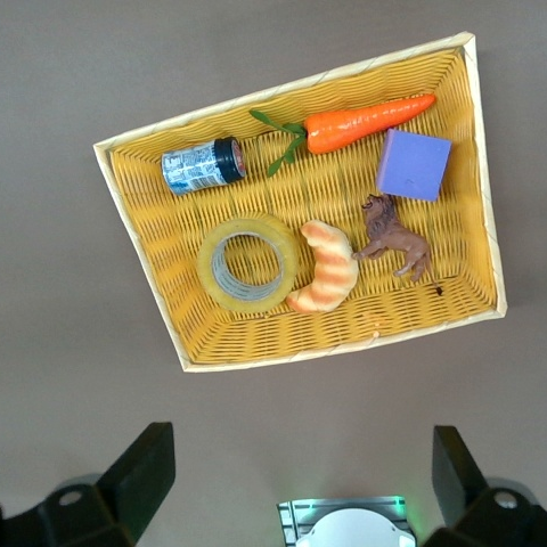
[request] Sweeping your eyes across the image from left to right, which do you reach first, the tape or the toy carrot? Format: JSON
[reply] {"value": "the tape"}
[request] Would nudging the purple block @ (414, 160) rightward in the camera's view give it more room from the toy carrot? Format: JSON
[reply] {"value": "yes"}
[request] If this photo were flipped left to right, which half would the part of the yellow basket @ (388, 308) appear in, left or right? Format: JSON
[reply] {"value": "left"}
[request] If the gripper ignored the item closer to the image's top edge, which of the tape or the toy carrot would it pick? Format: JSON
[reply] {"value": "the tape"}
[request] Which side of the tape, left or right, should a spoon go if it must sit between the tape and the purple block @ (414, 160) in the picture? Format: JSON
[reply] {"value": "right"}
